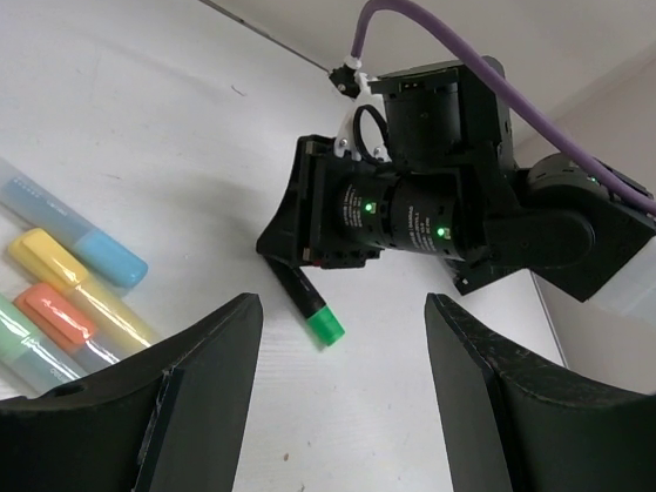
what sideways move puts the gripper in line with the orange highlighter near column 55, row 316 (metres)? Positive means left.
0.174

Measure the sideways offset of the green highlighter near column 11, row 336 from the jaws. I need it in metres. Count left as positive.
0.187

Along the approach vector, what's the offset from the TCP to the orange highlighter near column 55, row 316 (metres)?
0.059

What distance is the yellow highlighter near column 34, row 250 from the camera at (metres)?
0.277

Is the green highlighter near column 11, row 336 beyond where the jaws end up after a 0.078 m advance along their pointing direction? (Y/N)
N

How far is the yellow highlighter near column 34, row 250 laterally from where the fingertips are (metres)? Count left as positive.
0.192

